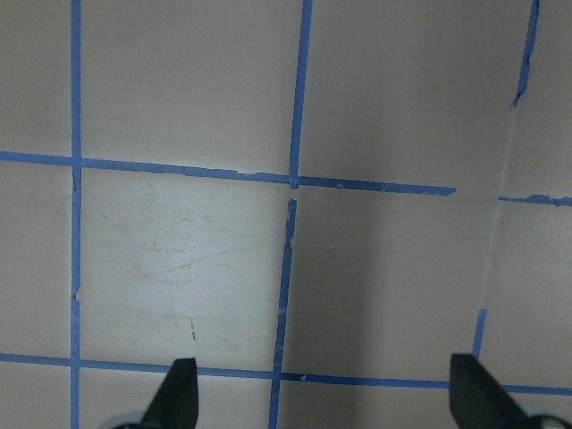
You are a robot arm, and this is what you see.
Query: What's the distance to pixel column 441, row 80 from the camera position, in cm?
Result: It's about 45.4 centimetres away.
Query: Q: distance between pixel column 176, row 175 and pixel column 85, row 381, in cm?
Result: 27.5 centimetres
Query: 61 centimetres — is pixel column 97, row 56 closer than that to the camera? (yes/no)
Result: Yes.
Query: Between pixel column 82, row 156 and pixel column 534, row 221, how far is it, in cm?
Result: Straight line: 52.0 centimetres.
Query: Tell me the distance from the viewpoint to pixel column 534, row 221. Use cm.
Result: 48.3 centimetres from the camera.
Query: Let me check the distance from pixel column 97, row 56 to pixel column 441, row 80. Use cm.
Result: Estimated: 37.2 centimetres.
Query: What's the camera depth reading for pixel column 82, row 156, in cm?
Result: Maybe 45.7 centimetres.
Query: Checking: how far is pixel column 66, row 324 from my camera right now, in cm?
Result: Its depth is about 48.7 centimetres.
